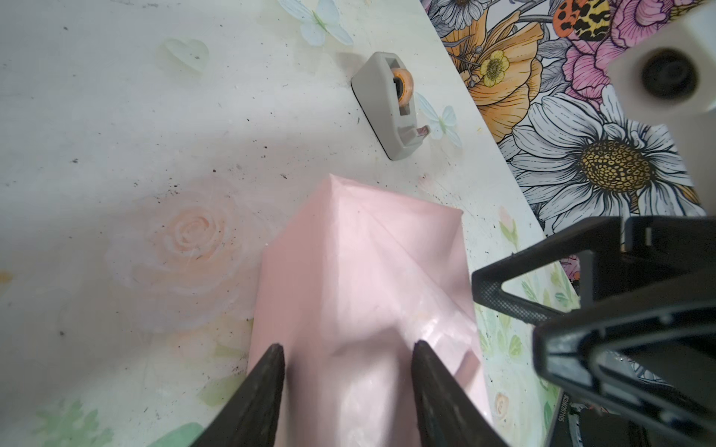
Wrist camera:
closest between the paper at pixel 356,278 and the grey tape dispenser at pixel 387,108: the paper
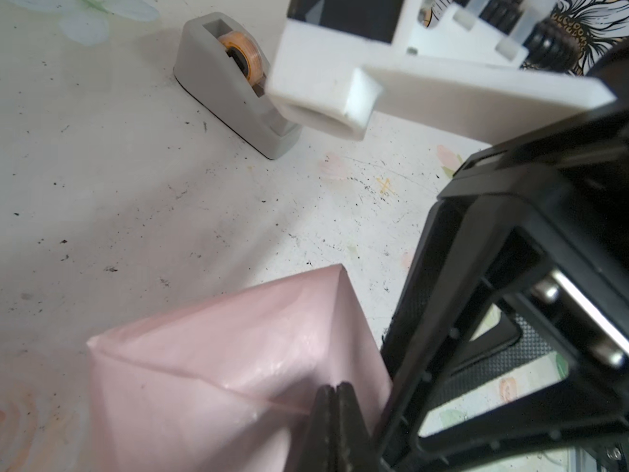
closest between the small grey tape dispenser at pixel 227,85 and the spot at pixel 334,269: the spot at pixel 334,269
